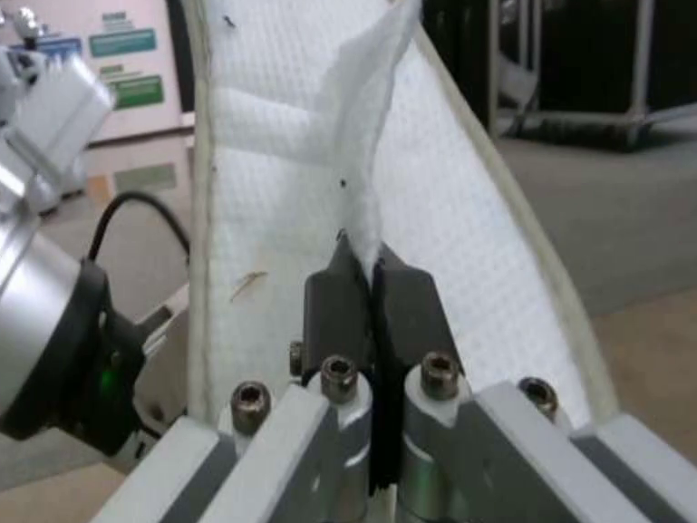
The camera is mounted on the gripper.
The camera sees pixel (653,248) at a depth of 1.32 meters.
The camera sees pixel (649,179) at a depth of 1.89 meters.
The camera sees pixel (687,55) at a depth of 2.22 meters.
